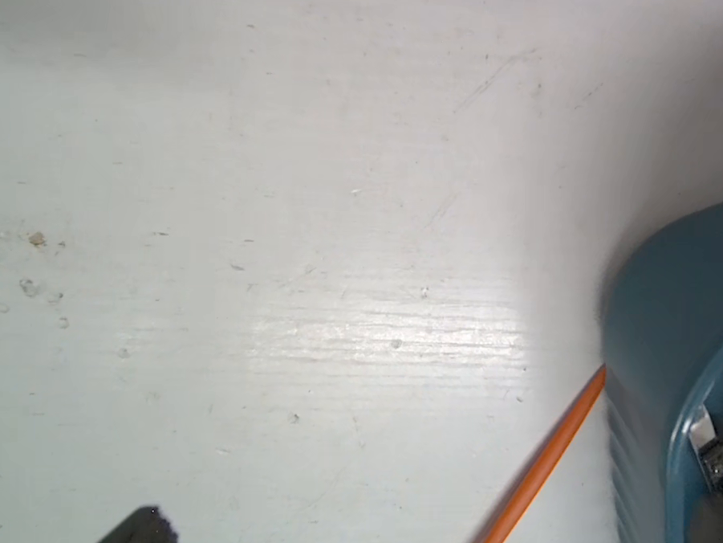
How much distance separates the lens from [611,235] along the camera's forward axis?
0.598 feet

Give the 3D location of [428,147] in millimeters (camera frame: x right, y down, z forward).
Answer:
(22, -37, 165)

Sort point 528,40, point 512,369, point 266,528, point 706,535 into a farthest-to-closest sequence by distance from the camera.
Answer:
point 266,528 → point 512,369 → point 528,40 → point 706,535

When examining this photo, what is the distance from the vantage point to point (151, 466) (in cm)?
21.0

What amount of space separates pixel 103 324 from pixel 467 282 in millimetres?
117

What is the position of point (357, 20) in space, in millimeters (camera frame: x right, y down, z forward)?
(0, -67, 149)

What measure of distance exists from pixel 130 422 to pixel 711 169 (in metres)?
0.22

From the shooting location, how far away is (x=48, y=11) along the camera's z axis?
5.73 inches

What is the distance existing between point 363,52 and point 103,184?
82 millimetres

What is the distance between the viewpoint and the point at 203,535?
0.23 metres

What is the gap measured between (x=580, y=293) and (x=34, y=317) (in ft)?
0.59

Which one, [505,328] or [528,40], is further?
[505,328]

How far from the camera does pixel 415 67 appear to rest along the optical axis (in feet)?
0.51

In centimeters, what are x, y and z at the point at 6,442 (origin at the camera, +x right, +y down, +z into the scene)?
(-11.4, 5.1, 20.1)

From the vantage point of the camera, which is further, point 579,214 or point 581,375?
point 581,375

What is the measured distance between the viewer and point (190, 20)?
0.15 m

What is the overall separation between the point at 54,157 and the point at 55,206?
1.4cm

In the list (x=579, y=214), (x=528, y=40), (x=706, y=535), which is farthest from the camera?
(x=579, y=214)

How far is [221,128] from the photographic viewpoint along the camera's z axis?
0.16m

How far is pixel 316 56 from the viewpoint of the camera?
0.15 metres

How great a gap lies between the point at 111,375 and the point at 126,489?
0.05 m

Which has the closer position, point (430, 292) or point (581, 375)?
point (430, 292)

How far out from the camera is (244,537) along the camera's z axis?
0.23 meters
